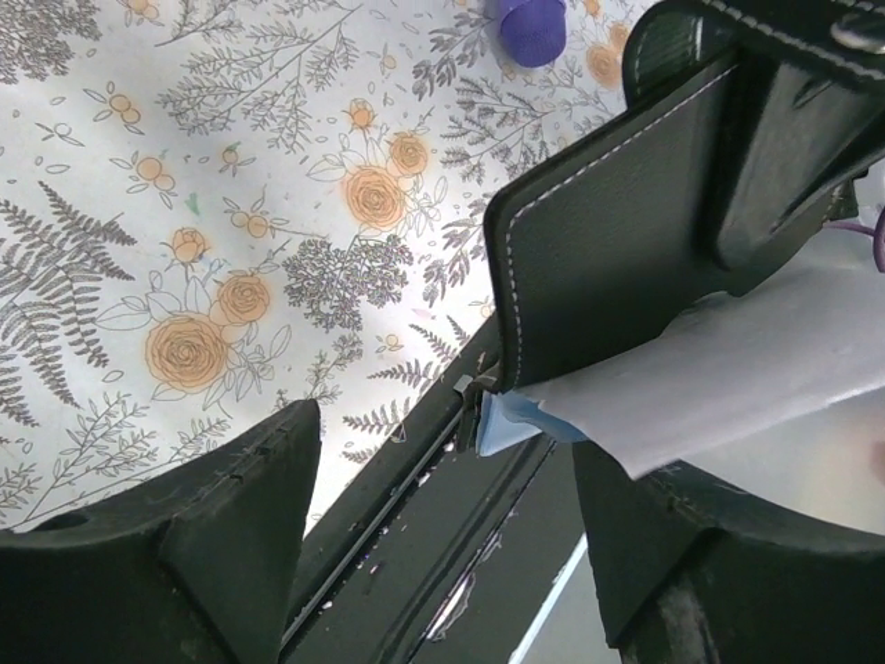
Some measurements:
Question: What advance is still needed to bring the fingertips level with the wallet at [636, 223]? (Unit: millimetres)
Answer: About 10 mm.

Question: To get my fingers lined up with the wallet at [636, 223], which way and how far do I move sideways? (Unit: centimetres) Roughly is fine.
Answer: It's 4 cm right.

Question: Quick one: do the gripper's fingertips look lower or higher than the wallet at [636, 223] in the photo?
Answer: In the photo, the gripper's fingertips appear lower than the wallet at [636, 223].

